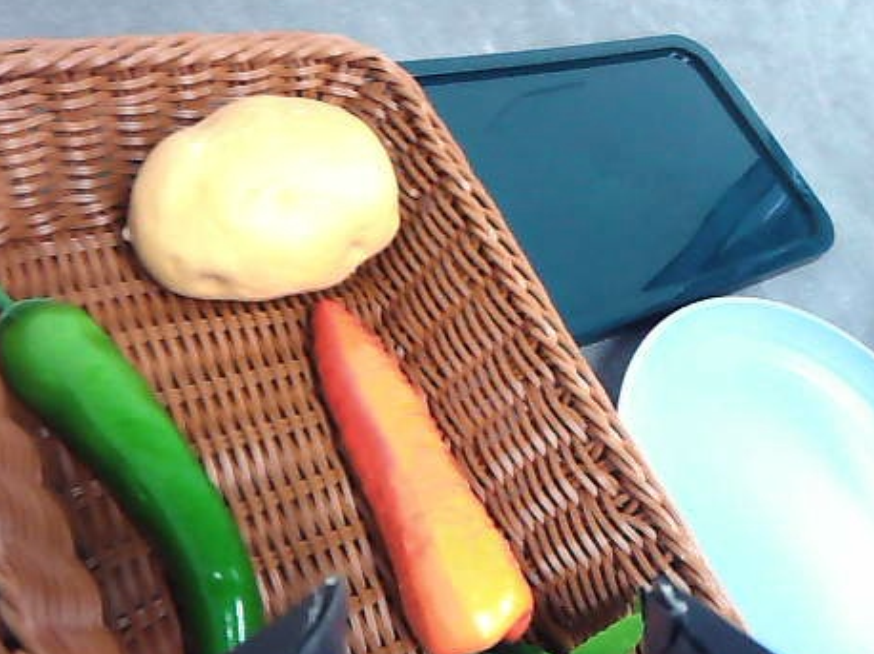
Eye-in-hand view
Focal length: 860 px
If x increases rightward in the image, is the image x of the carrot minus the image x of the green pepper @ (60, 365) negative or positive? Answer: Positive.
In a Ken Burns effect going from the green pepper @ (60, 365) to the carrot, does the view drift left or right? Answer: Right.
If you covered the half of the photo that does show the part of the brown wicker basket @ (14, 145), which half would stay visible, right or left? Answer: Right.
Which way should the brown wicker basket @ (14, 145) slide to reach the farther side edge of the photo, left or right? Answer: Right.
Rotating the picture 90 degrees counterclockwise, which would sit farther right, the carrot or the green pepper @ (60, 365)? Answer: The carrot.
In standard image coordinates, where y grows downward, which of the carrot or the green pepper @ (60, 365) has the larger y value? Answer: The carrot.
